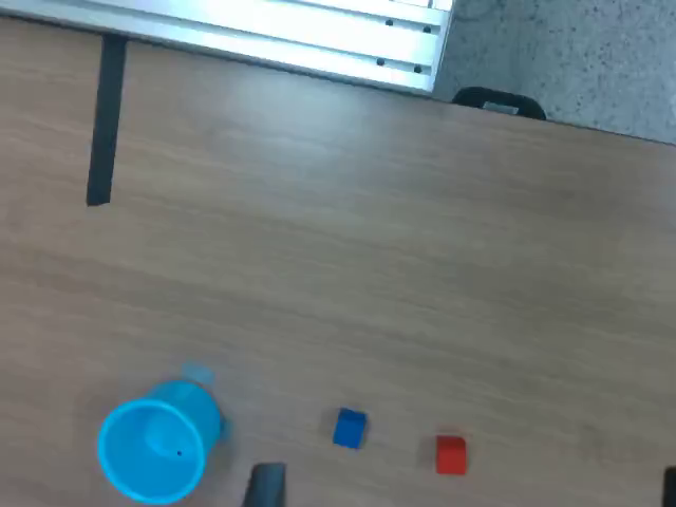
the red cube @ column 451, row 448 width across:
26mm
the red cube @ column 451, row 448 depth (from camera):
591mm
